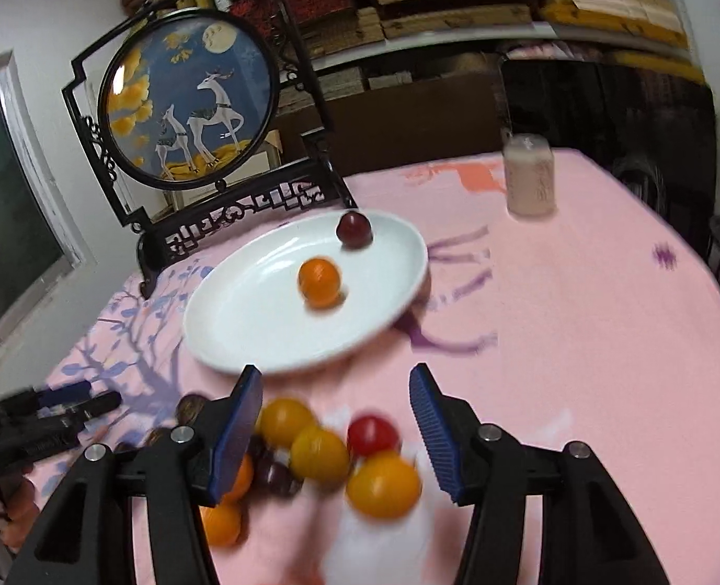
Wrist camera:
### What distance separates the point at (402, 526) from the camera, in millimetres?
About 141 mm.

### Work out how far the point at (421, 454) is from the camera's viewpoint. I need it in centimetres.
About 17.5 cm.

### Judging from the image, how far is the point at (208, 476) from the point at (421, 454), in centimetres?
About 14.5 cm.

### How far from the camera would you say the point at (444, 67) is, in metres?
About 0.926 m.

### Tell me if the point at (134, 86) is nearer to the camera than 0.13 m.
Nope.

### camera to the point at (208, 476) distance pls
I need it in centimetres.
About 6.1 cm.

